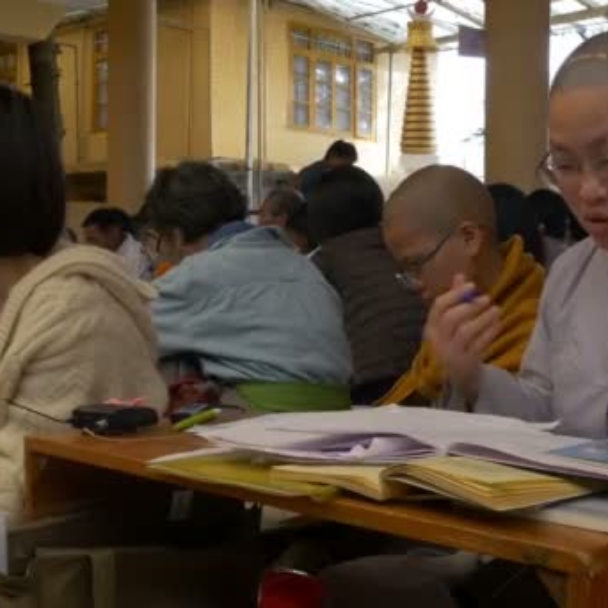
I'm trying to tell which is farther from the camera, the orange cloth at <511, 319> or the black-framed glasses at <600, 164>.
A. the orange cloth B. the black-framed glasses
A
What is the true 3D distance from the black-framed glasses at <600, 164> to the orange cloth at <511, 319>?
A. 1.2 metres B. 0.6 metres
B
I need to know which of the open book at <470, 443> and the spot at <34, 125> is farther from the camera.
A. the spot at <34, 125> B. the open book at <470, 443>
A
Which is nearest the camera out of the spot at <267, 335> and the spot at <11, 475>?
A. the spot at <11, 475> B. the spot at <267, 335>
A
